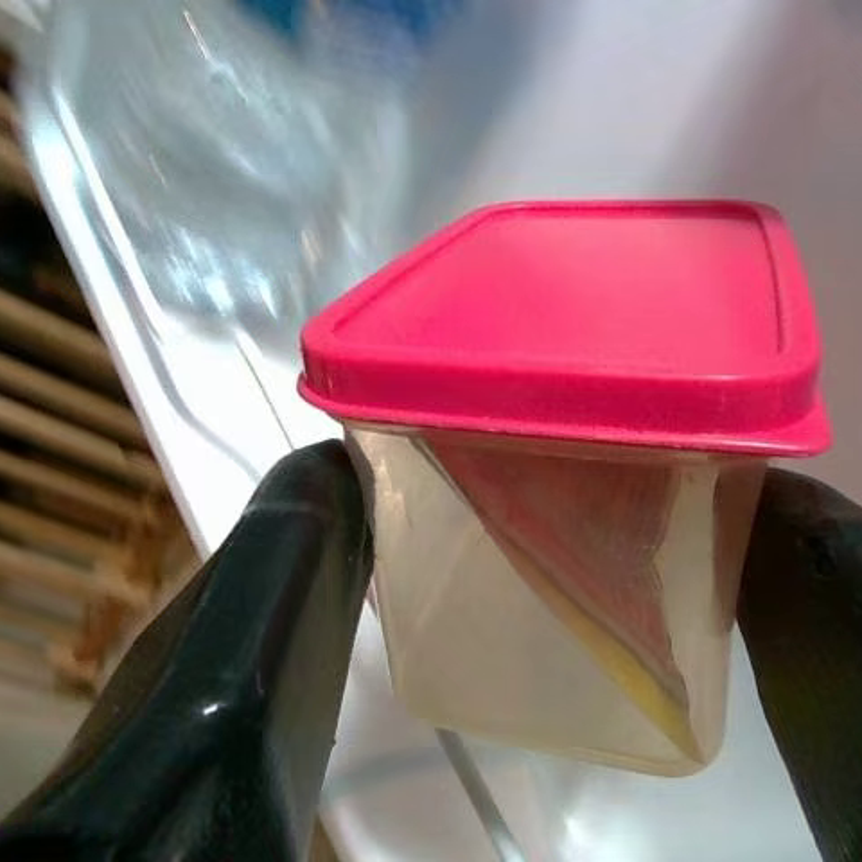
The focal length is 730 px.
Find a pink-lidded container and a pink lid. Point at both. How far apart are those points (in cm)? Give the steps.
Pink-lidded container: at (566, 387), depth ≈ 7.2 cm
Pink lid: at (633, 322), depth ≈ 8.6 cm
Offset across the image ≈ 1.2 cm
Depth offset = 8.6 − 7.2 = 1.4 cm
Distance = √(offset across the image² + depth offset²) = √(1.2² + 1.4²) = 1.8 cm
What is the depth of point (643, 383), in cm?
7.0
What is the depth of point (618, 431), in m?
0.071
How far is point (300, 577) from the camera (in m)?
0.069
